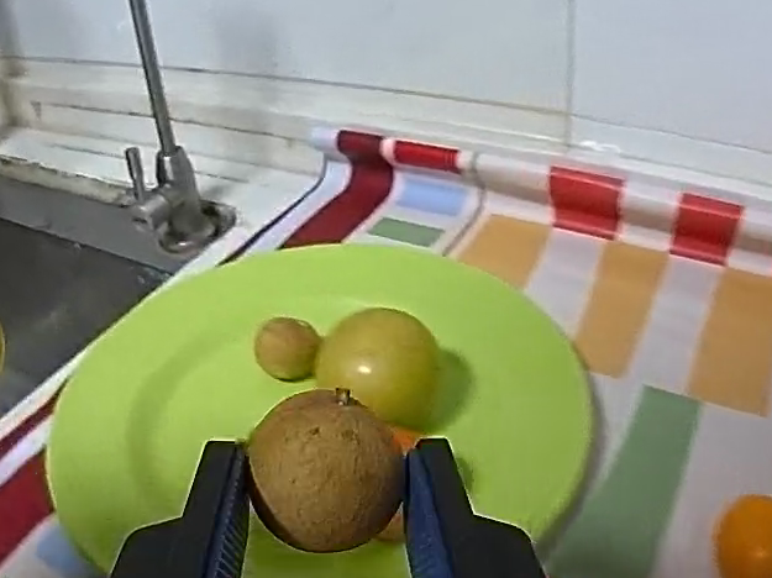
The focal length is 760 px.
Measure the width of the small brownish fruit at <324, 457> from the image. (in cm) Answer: 2.3 centimetres
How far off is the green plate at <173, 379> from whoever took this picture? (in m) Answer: 0.339 metres
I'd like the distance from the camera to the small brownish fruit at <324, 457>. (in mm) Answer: 108 millimetres
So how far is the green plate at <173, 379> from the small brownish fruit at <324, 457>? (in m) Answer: 0.242 metres
